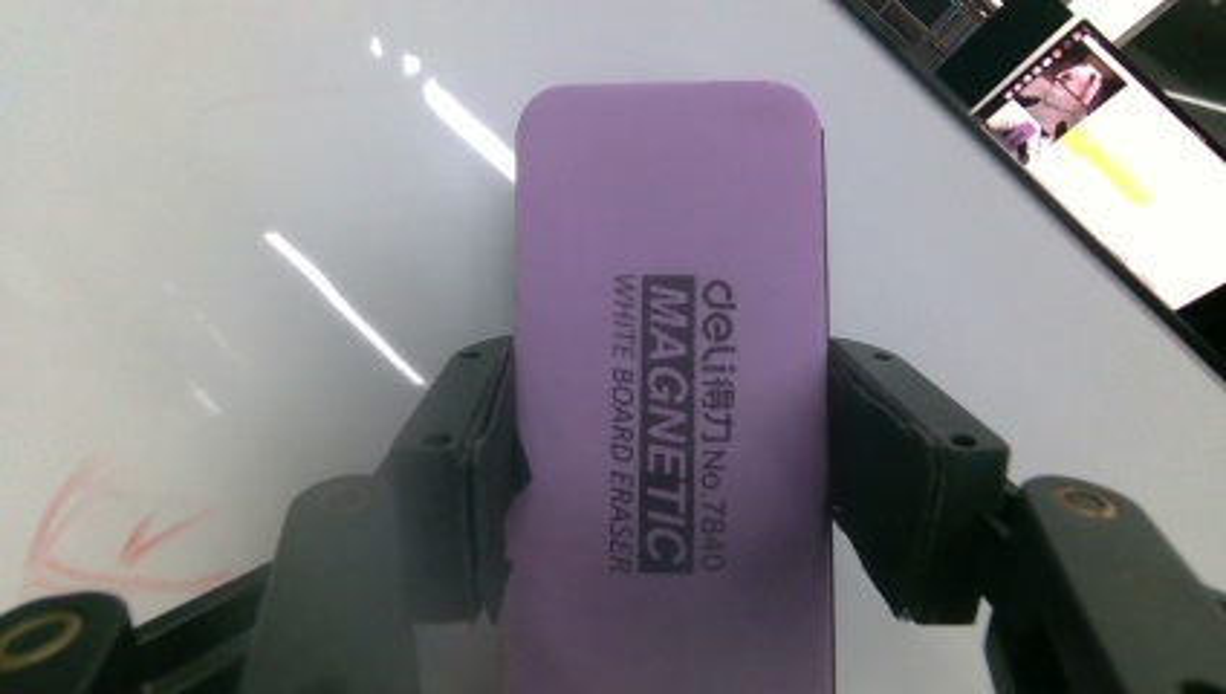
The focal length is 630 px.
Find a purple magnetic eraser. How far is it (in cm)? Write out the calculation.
Position in the image: (669, 524)
Opposite edges: (519, 388), (825, 388)
Size in pixels = 825 - 519 = 306 px
Physical size: about 4.2 cm
Depth = focal length * physical size / size in pixels = 630 * 4.2 / 306 = 8.6 cm
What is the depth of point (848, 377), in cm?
8.3
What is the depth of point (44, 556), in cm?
11.7
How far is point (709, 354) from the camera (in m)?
0.087
